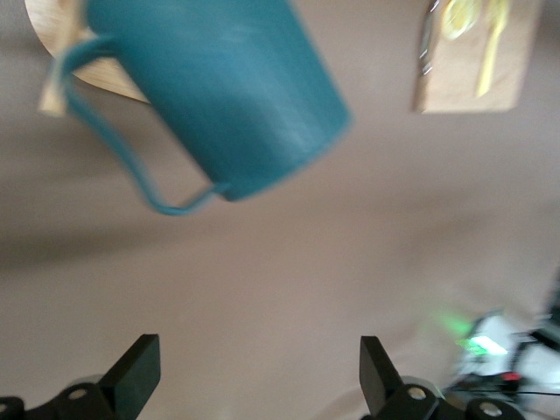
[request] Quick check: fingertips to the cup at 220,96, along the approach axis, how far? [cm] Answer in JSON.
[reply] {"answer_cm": 1.2}
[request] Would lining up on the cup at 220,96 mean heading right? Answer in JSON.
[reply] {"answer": false}
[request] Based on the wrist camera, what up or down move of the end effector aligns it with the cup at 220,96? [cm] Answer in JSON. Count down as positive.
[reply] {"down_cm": -11.9}
